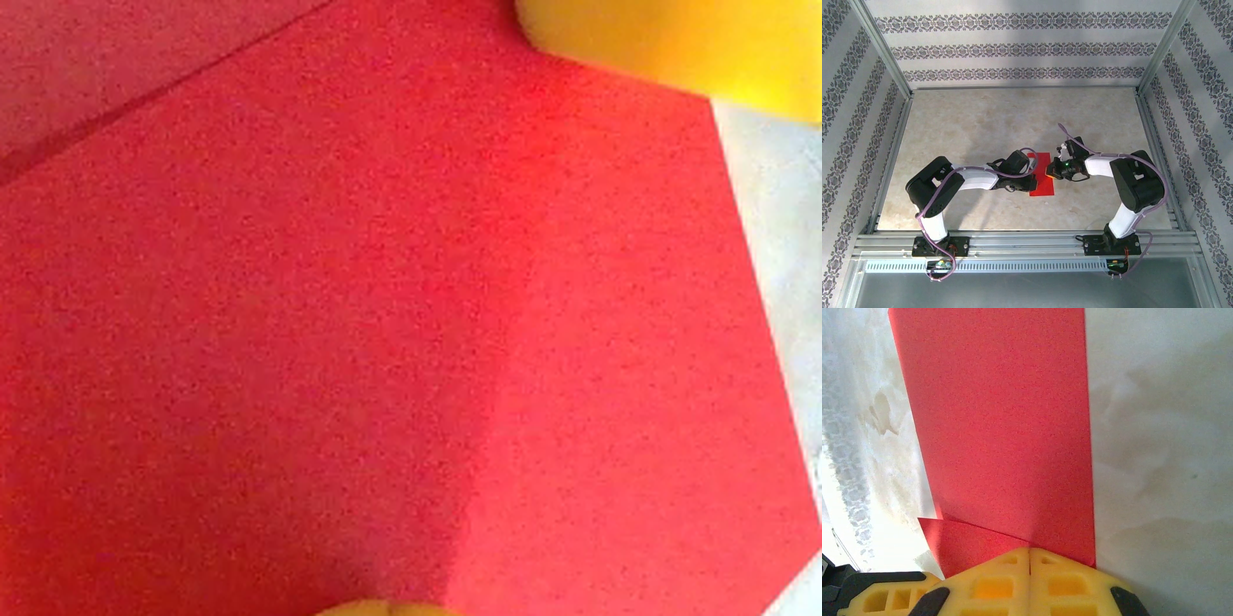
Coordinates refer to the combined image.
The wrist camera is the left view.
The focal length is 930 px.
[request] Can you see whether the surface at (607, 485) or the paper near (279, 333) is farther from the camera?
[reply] The surface at (607, 485)
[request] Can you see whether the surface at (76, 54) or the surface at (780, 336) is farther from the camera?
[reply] The surface at (780, 336)
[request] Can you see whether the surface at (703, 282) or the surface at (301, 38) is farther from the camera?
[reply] The surface at (703, 282)
